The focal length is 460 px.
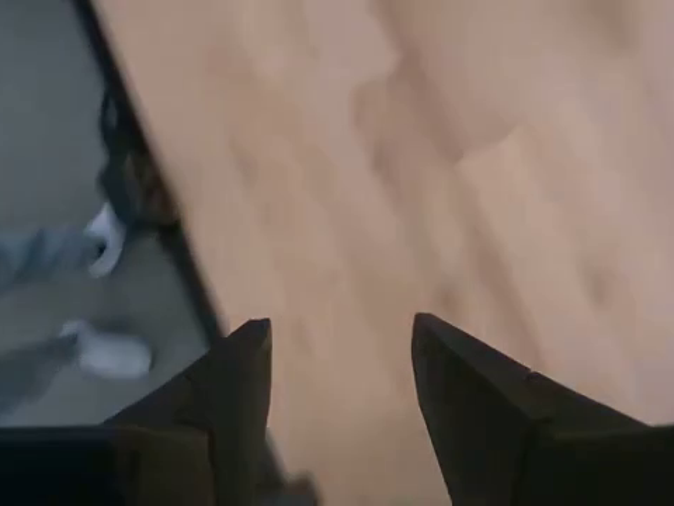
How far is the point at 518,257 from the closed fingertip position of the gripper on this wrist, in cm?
23.8

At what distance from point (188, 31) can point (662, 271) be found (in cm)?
37.7

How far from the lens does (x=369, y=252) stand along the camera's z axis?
32.7cm

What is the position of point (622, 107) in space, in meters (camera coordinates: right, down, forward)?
(0.186, -0.095, 0.310)

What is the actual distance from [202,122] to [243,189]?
0.06 m

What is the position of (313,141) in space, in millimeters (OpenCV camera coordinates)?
(-18, -82, 334)

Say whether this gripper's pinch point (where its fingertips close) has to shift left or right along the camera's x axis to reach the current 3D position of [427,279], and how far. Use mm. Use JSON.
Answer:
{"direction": "right", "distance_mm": 60}

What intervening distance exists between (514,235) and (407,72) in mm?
136

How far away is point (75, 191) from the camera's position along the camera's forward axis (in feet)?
4.15

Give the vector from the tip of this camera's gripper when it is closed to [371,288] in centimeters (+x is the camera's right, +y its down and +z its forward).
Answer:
(2.2, 0.6, 21.7)

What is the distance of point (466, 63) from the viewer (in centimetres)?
32.3

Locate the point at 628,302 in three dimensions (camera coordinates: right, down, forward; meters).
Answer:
(0.187, 0.032, 0.305)

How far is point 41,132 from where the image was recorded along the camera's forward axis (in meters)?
1.29

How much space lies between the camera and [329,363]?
0.33 m

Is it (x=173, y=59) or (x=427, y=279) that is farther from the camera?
(x=173, y=59)

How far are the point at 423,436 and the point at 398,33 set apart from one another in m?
0.28

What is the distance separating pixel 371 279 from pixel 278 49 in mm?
185

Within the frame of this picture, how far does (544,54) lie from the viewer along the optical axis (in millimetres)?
317

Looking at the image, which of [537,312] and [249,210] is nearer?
[537,312]

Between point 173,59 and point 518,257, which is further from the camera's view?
point 173,59

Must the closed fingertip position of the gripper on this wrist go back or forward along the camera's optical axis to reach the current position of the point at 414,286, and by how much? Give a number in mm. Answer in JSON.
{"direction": "forward", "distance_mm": 213}

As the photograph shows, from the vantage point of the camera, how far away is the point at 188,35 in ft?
1.15

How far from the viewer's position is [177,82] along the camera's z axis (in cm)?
35.0

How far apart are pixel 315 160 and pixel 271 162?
3.3 centimetres

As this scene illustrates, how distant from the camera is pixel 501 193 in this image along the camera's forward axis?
1.040 feet
